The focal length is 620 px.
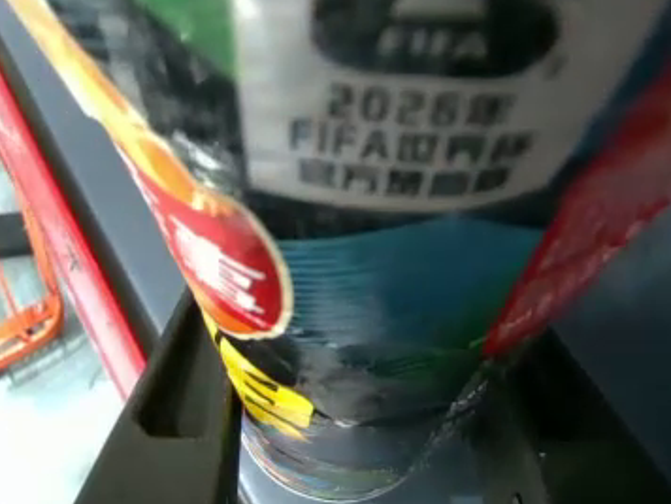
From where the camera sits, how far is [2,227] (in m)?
1.25

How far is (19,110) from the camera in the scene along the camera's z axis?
318 mm

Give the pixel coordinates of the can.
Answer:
[404,157]

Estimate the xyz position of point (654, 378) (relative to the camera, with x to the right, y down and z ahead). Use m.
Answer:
(0.125, 0.049, 0.248)

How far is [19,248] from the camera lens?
1.24m

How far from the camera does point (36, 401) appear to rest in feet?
3.94

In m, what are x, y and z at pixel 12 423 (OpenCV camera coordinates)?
(-0.638, 0.338, 1.189)

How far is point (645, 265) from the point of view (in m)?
0.27

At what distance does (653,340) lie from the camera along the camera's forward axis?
0.26 m

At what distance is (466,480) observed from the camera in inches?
8.88

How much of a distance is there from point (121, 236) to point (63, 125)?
0.08m

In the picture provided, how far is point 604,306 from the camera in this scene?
0.865 feet
